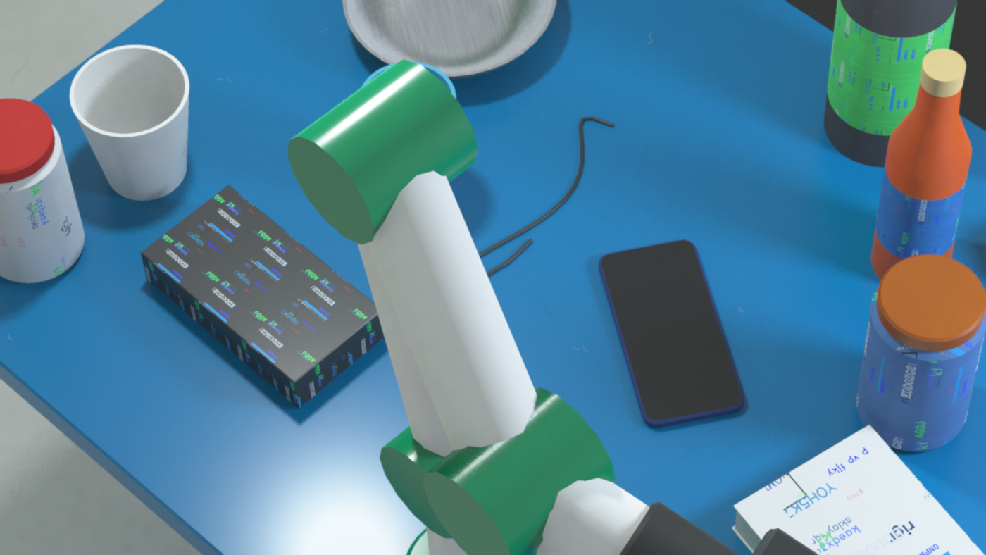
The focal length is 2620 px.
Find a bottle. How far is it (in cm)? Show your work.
Pixel: (925, 169)
Endpoints: (886, 159), (967, 172)
Apparent size = sqrt((967 - 886)^2 + (172 - 159)^2) = 82 px
Actual size ≈ 5.8 cm
Distance from the camera = focal length * actual size / apparent size = 2620 * 5.8 / 82 = 185.3 cm
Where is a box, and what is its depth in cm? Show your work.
Pixel: (263, 295)
Endpoints: (179, 222), (349, 366)
Apparent size = sqrt((349 - 179)^2 + (366 - 222)^2) = 223 px
Actual size ≈ 17.7 cm
Distance from the camera = focal length * actual size / apparent size = 2620 * 17.7 / 223 = 208.0 cm
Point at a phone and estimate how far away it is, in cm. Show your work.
Pixel: (670, 334)
Endpoints: (621, 347), (718, 319)
Apparent size = sqrt((718 - 621)^2 + (347 - 319)^2) = 101 px
Actual size ≈ 7.8 cm
Distance from the camera = focal length * actual size / apparent size = 2620 * 7.8 / 101 = 202.3 cm
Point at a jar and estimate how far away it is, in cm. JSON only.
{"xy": [922, 352], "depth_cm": 181.0}
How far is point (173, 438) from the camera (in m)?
1.937
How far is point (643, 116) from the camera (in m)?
2.103
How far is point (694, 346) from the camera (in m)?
1.962
